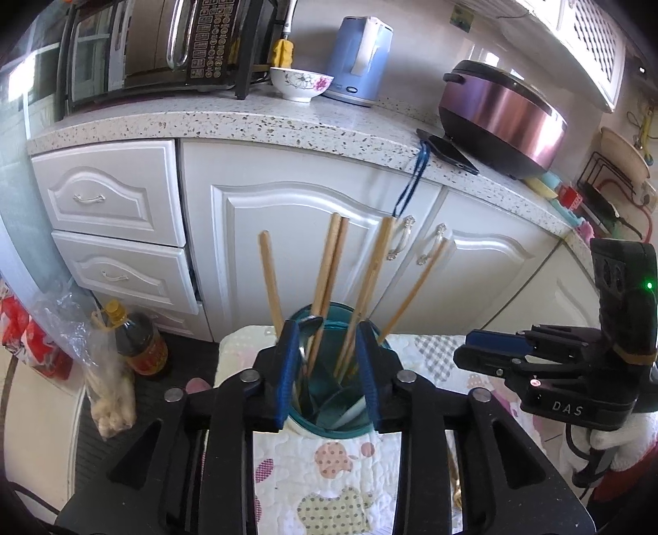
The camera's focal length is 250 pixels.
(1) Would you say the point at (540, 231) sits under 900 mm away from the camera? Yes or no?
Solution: Yes.
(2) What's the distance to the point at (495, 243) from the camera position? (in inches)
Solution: 18.7 in.
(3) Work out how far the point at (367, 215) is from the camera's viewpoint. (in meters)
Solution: 0.431 m.
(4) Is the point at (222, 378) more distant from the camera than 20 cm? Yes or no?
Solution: Yes.
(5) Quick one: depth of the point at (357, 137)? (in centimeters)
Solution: 31.1 cm.
